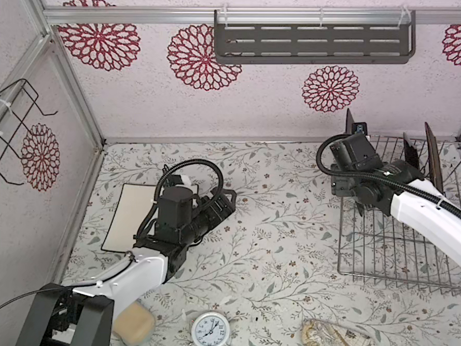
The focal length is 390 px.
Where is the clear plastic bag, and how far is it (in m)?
(335, 341), 0.817 m
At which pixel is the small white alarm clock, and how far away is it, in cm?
(210, 333), 81.9 cm
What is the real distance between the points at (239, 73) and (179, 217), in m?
0.54
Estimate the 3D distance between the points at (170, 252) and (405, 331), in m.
0.56
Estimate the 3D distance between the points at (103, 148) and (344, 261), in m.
0.82
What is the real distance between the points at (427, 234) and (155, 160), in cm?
86.3
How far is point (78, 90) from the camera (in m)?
1.10
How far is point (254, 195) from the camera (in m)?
1.10
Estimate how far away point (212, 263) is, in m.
0.97
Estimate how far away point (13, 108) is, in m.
0.81
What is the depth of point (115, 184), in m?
1.13
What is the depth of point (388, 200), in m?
0.59
